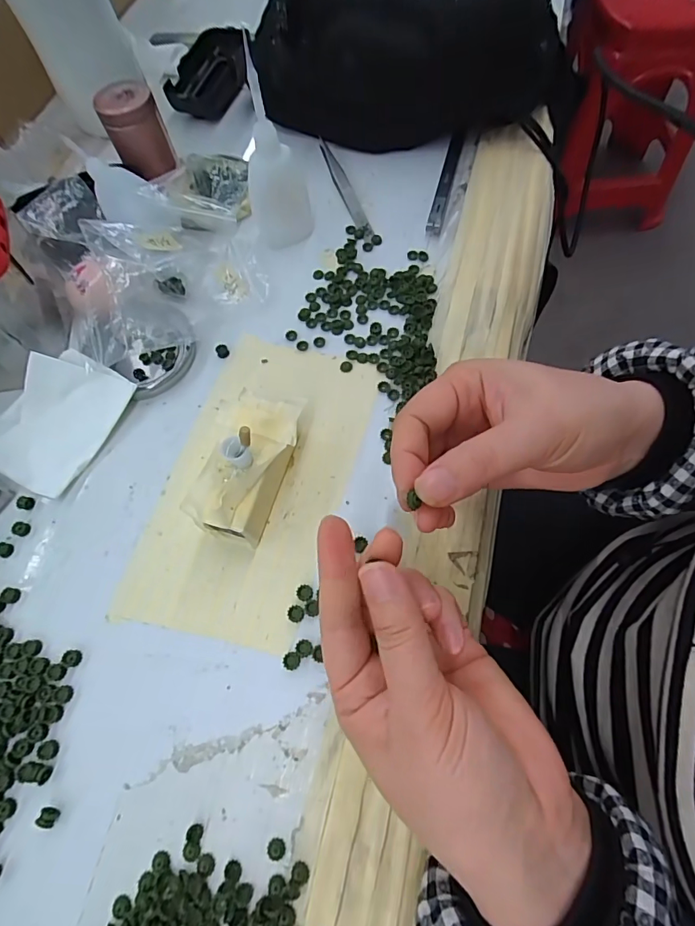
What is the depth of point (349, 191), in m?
0.38
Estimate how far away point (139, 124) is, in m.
0.35
